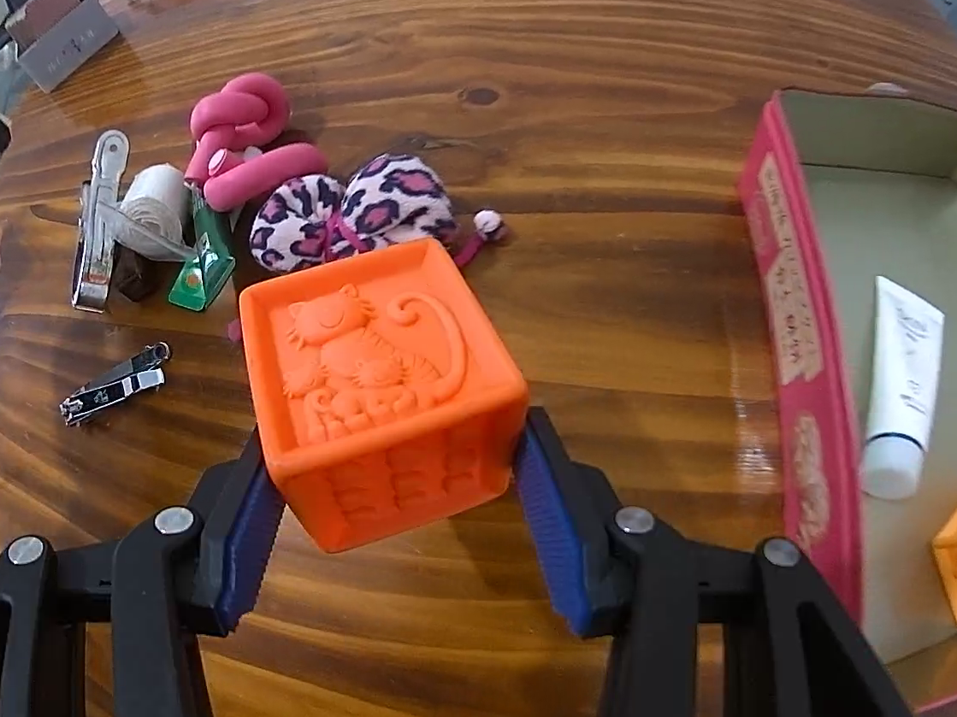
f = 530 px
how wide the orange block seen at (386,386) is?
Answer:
About 5.2 centimetres.
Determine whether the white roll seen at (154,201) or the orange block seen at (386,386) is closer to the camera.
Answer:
The orange block.
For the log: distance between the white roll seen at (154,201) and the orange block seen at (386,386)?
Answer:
About 19.7 centimetres.
